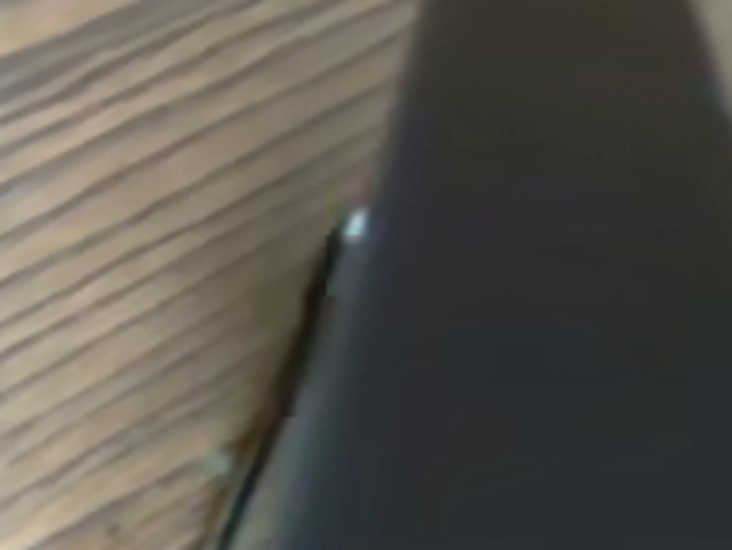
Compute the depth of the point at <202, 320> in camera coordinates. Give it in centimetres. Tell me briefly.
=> From the viewpoint of this photo, the point at <202, 320> is 28.0 centimeters away.
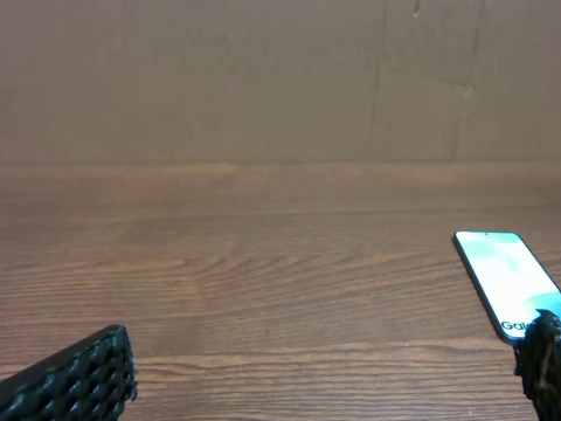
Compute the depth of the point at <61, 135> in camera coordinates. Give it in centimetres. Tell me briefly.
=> From the viewpoint of this photo, the point at <61, 135> is 60.3 centimeters away.
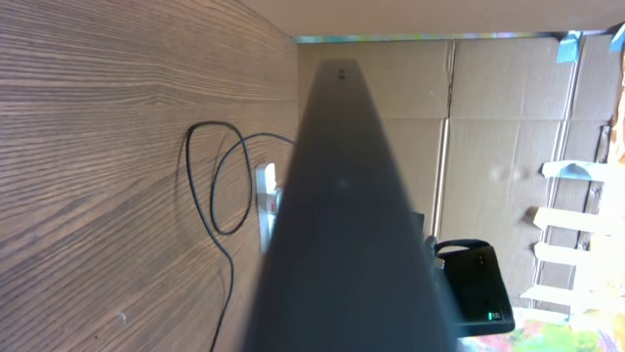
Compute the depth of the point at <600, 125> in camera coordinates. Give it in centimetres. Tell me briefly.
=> From the viewpoint of this photo, the point at <600, 125> is 84.0 centimeters away.
